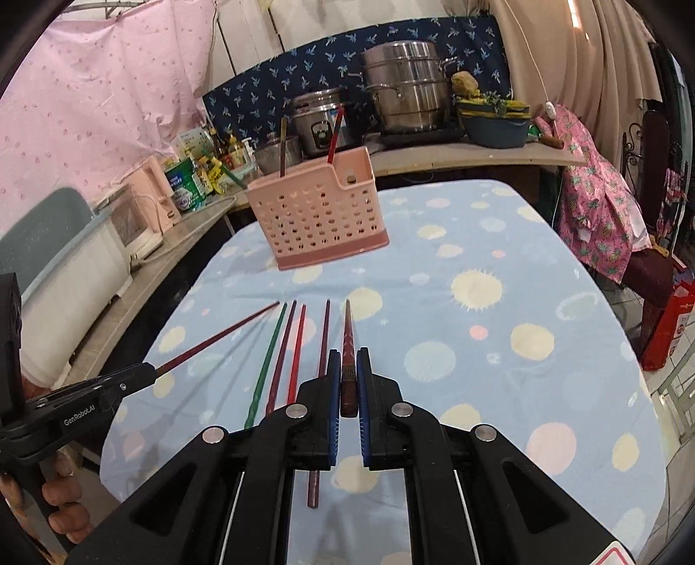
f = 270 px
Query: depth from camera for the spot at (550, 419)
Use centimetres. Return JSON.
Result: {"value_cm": 15.5}
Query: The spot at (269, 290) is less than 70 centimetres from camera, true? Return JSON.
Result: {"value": true}
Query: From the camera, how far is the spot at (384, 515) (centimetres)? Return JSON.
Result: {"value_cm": 14.5}
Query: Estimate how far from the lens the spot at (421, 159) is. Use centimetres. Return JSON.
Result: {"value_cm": 64.1}
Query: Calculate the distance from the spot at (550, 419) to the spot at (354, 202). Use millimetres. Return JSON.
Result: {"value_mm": 348}
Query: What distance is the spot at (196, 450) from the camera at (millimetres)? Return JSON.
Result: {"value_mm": 51}
